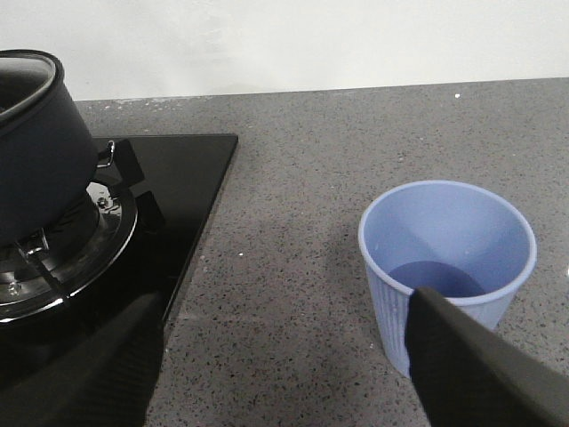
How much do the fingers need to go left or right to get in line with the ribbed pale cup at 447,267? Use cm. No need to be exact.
right: 10

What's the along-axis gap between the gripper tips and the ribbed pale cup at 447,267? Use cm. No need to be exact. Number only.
14

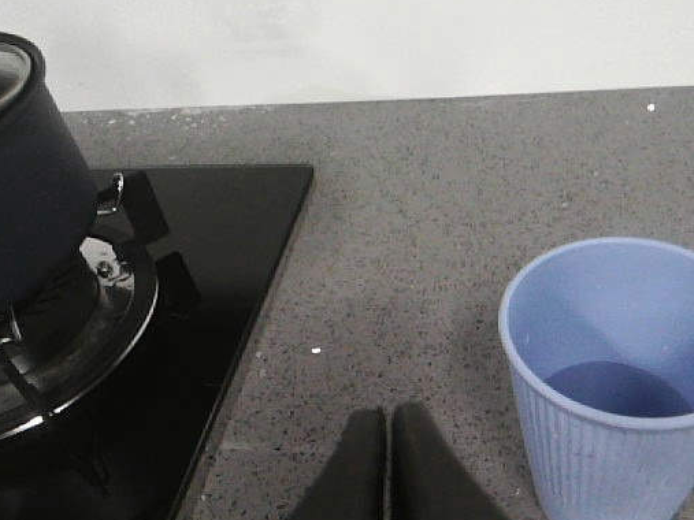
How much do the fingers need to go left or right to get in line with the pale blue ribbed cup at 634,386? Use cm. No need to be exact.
right: 10

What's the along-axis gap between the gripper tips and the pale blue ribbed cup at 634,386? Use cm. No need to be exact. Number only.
14

